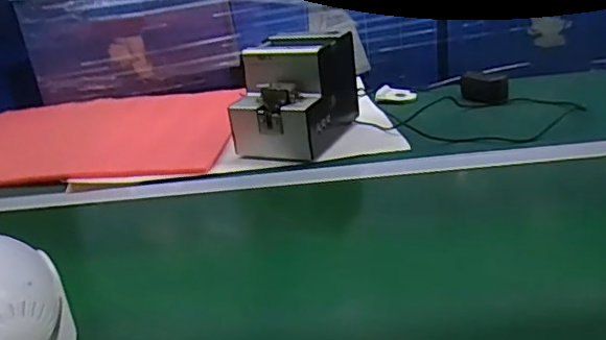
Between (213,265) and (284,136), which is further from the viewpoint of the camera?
(213,265)

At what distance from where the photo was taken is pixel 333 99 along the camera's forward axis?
86.5cm

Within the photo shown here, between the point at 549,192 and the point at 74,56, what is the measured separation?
106.4 cm

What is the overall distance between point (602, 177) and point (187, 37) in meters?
0.954

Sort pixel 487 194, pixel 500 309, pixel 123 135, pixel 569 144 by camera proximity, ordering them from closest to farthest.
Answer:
pixel 569 144 → pixel 123 135 → pixel 500 309 → pixel 487 194

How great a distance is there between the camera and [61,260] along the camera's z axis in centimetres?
128.1

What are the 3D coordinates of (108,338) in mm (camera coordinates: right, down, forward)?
(-441, 382, 1349)

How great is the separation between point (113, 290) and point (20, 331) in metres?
0.963

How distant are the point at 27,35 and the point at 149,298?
630 millimetres

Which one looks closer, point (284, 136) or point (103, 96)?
point (284, 136)

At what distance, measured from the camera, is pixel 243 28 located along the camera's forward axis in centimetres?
118.7

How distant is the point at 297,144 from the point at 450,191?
21.86 inches

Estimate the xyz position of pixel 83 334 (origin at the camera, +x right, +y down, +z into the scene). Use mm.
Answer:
(-488, 365, 1322)

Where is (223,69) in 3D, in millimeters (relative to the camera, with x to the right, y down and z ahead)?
(-162, -205, 1211)

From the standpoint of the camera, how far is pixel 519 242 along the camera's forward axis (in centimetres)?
138.9

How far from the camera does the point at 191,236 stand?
1.380m

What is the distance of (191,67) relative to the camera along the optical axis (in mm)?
1208

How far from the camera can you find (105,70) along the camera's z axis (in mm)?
1193

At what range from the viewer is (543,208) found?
4.490 feet

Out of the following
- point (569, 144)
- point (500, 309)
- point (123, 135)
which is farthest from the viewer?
point (500, 309)

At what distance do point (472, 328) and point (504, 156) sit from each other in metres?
0.572

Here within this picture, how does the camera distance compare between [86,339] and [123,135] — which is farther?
[86,339]

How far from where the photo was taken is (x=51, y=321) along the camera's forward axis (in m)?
0.455
